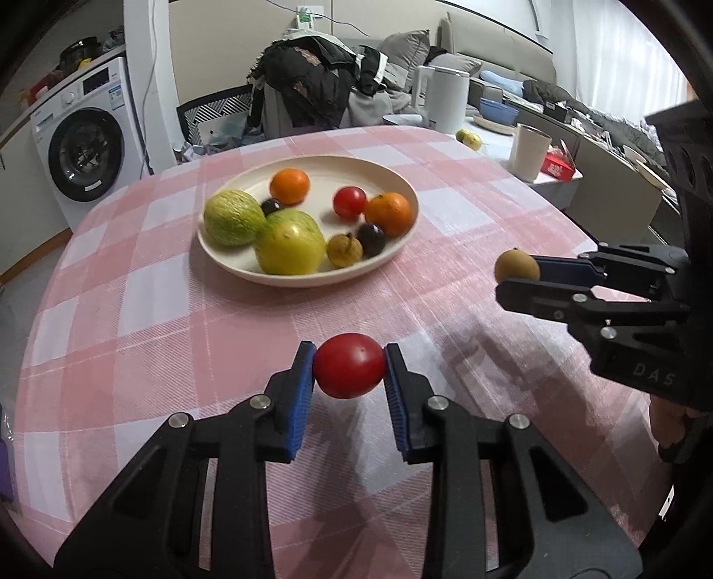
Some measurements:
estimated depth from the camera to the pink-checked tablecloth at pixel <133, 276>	8.7 inches.
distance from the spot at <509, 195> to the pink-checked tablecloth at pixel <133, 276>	19.0 inches.
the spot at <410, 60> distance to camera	47.9 inches.
